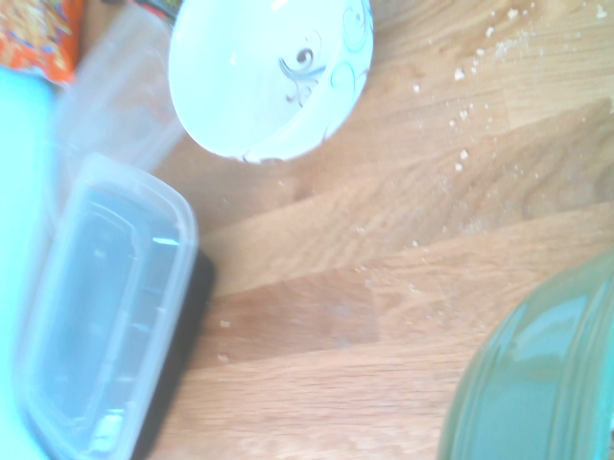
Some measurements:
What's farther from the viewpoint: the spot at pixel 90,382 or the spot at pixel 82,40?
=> the spot at pixel 82,40
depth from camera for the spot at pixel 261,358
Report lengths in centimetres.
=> approximately 40.7 centimeters
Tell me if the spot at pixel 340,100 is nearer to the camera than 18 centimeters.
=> nope
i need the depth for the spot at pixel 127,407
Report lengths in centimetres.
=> approximately 40.0 centimeters
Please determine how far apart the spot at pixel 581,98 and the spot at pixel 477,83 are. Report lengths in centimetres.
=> approximately 5.8 centimeters
